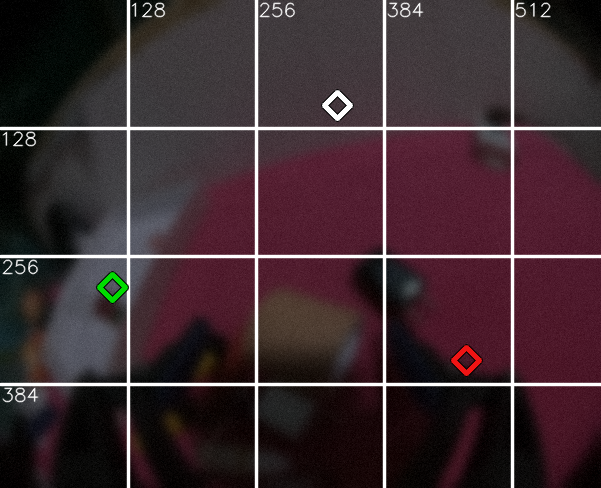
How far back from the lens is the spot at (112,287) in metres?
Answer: 0.246
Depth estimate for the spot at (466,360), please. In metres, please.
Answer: 0.102
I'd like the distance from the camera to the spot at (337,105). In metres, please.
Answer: 0.250
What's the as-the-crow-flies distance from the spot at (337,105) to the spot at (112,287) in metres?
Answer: 0.393
